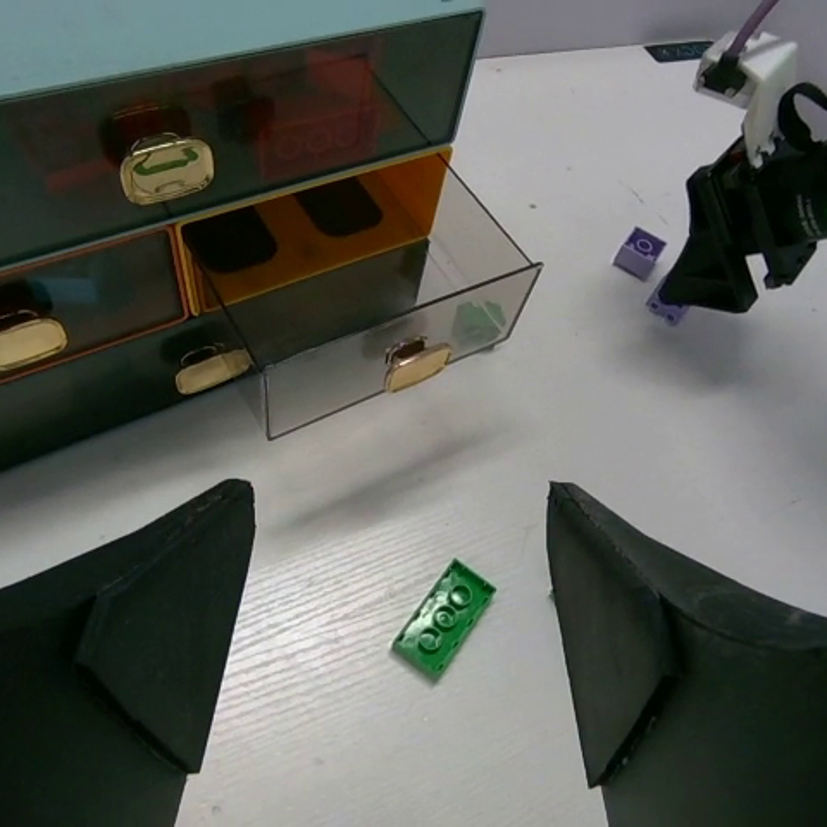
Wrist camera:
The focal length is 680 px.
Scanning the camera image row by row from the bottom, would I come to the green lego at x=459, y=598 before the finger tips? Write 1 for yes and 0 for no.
1
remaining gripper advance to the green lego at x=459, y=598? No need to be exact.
4 in
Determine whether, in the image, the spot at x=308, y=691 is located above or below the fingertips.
below
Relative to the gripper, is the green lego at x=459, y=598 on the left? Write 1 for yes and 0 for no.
0
